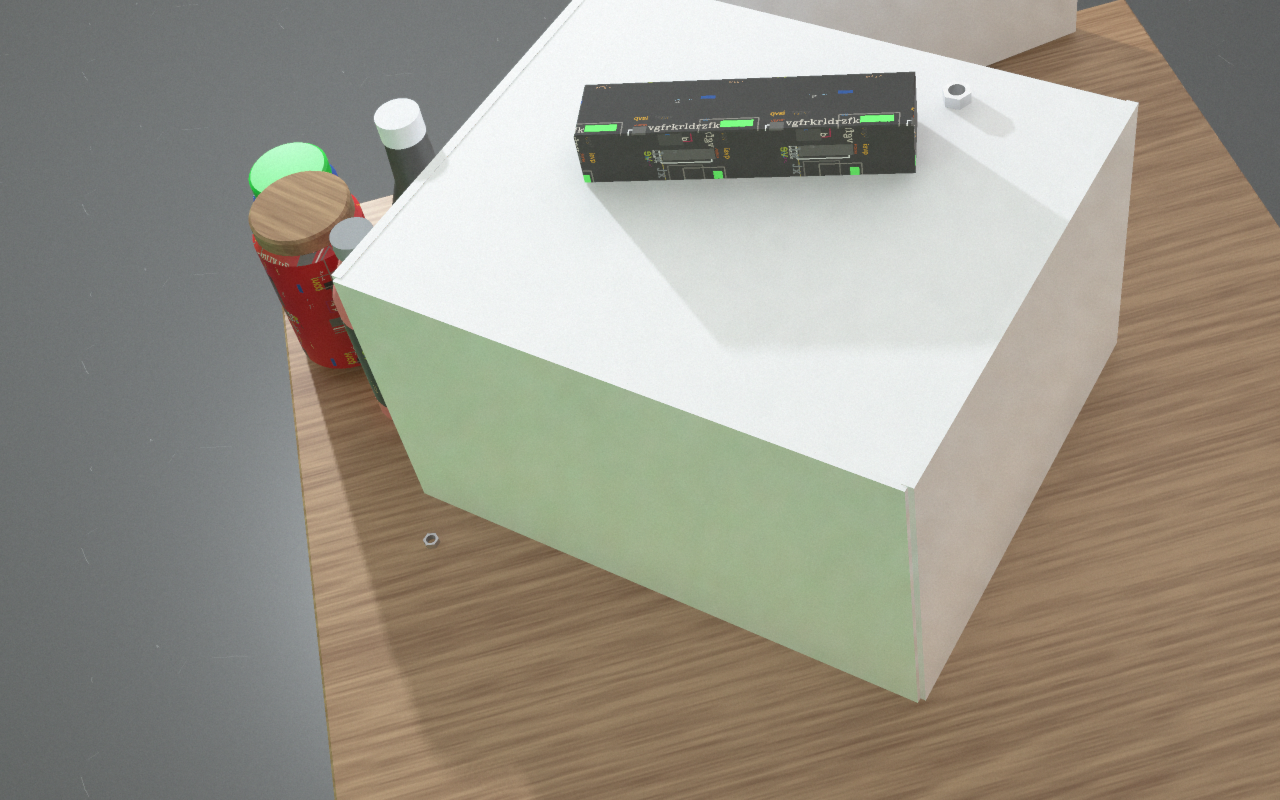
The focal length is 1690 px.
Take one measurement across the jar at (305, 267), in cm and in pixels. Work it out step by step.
Physical span ~ 13.8 cm
Endpoints: (303, 350), (308, 171)
Span in the image = sqrt((308 - 303)**2 + (350 - 171)**2) = 179 px
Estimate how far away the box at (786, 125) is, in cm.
99.8
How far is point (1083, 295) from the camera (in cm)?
104.5
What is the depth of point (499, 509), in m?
1.142
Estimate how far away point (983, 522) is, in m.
1.009
